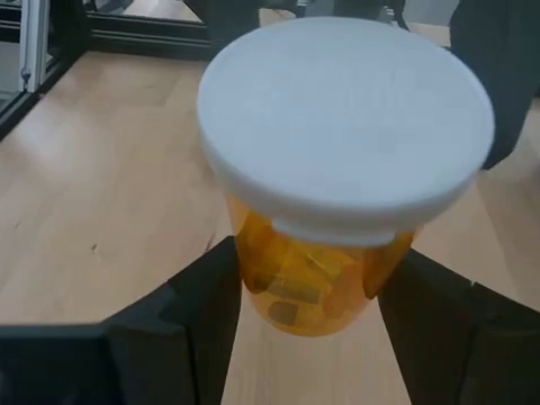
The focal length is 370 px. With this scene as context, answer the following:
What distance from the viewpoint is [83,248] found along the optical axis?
0.277 metres

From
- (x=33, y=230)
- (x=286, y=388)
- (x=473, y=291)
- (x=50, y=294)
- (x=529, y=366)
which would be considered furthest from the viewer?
(x=33, y=230)

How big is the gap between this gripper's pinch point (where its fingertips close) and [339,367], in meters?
0.153

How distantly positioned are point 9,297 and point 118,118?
8.25 inches

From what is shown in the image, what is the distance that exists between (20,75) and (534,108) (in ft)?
2.009

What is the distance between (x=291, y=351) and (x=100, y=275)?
0.147m

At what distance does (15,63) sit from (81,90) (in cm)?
10.5

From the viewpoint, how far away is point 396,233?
53 mm

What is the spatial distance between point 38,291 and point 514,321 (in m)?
0.282

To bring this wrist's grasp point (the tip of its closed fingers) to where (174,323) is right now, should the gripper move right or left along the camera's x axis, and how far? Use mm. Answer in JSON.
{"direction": "left", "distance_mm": 26}

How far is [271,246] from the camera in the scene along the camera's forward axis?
2.59 inches

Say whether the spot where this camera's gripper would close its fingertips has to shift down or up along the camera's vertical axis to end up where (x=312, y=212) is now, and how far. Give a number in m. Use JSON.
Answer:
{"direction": "up", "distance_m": 0.017}

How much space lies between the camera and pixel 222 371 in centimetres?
9.2

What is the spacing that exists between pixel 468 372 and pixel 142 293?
0.764 ft

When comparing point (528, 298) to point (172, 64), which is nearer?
point (528, 298)

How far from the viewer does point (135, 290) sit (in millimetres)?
257

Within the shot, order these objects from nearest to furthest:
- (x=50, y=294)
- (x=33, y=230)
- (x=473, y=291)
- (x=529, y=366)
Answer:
1. (x=529, y=366)
2. (x=473, y=291)
3. (x=50, y=294)
4. (x=33, y=230)

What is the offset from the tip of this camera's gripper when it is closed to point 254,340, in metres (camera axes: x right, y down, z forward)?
(-0.020, 0.072, 0.130)

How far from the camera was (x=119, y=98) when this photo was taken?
412mm

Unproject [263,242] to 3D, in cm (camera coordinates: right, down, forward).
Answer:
(-0.1, 0.7, 6.6)

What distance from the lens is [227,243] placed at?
10.1cm

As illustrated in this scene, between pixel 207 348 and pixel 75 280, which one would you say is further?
pixel 75 280

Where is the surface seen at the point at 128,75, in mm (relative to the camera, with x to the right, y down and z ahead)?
(-173, -155, 443)

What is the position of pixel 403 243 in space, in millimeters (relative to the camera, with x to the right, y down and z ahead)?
(23, 7, 63)

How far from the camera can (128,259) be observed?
0.274 meters

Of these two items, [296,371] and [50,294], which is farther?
[50,294]

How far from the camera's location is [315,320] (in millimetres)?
86
